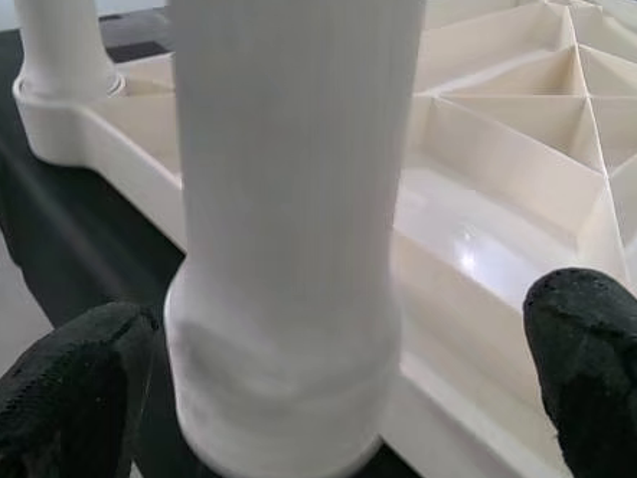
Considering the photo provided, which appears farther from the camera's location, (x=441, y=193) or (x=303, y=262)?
(x=441, y=193)

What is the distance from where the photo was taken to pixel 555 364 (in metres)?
0.09

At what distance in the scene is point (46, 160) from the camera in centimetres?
29.2

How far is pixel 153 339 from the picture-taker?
0.10m

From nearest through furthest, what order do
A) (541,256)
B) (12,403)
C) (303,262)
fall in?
(12,403), (303,262), (541,256)

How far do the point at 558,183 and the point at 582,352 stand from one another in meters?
0.20

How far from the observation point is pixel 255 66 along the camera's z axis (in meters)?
0.08

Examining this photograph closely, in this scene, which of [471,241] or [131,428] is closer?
[131,428]

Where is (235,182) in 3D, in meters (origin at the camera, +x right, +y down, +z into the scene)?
(-0.012, -0.008, 0.085)

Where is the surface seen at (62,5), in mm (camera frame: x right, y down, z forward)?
(-113, -103, 254)

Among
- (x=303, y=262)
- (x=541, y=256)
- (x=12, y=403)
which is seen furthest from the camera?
(x=541, y=256)

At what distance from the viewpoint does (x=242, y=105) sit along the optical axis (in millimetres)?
79

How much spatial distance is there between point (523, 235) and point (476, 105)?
6.9 centimetres

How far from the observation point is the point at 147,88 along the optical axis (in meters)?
0.31

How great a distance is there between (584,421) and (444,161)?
21.8 cm

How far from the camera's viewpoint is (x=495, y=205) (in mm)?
272

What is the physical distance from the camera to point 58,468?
0.07m

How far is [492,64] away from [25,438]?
15.49 inches

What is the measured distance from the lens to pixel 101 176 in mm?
288

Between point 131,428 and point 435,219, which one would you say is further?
point 435,219

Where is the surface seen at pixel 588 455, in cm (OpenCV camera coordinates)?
(3.7, 2.9, 8.0)

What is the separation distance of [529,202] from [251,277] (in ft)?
0.67
